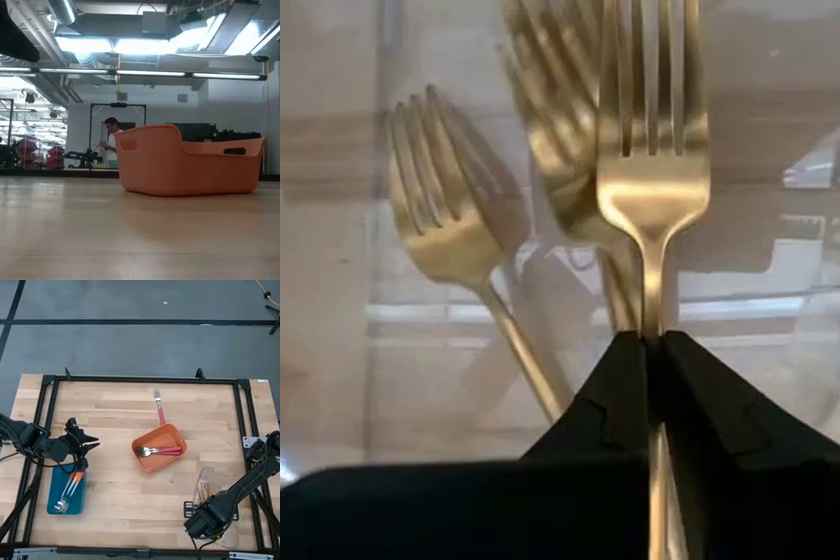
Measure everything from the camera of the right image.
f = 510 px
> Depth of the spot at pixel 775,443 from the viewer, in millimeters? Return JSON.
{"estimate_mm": 60}
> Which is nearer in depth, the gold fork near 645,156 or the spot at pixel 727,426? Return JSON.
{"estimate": "spot at pixel 727,426"}
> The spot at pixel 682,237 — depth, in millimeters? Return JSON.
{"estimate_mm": 139}
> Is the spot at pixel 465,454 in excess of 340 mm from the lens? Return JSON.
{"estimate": false}
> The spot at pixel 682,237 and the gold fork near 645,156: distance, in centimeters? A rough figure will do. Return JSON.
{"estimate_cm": 4}
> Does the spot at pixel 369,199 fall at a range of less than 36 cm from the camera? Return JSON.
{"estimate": true}
